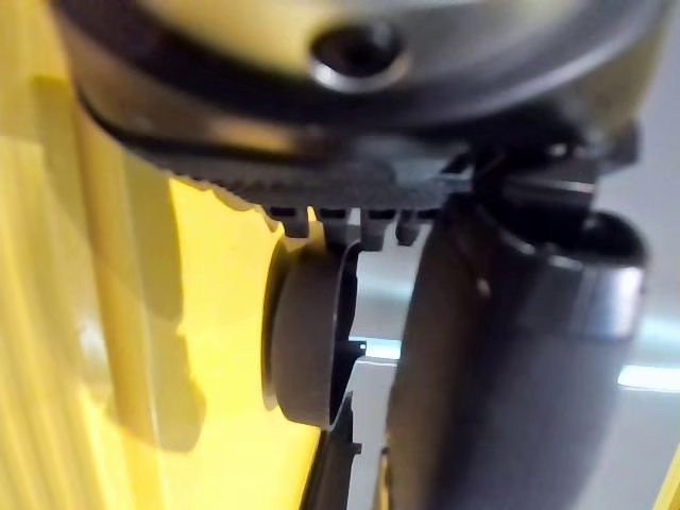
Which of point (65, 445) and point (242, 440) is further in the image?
point (242, 440)

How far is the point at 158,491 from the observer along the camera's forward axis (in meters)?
0.10

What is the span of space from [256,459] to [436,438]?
6.77 inches

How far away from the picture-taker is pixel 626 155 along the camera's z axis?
0.298 ft

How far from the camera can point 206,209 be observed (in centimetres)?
11.3

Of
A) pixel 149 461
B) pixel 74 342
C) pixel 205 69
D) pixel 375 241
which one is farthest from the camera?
pixel 375 241

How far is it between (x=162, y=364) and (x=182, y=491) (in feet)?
0.18

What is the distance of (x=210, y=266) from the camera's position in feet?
0.39

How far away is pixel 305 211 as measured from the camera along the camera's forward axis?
11.7cm

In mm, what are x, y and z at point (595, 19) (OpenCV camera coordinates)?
(33, -34, 42)

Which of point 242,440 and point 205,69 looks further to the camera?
point 242,440

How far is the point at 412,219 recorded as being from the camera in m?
0.12

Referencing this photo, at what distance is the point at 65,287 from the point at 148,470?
0.212ft

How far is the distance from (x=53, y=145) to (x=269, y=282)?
12.2cm

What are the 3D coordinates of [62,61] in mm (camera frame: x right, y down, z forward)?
(-57, -41, 60)

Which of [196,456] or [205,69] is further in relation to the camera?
[196,456]

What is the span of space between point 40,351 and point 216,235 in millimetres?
64

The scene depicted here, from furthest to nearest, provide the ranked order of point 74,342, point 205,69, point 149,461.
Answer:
point 149,461, point 74,342, point 205,69

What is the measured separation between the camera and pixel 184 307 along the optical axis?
10.4 centimetres

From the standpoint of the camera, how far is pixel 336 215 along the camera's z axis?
122 millimetres

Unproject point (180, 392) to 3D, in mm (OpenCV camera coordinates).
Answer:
(-58, 40, 107)

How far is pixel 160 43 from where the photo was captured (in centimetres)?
4.3

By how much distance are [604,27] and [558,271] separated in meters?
0.03
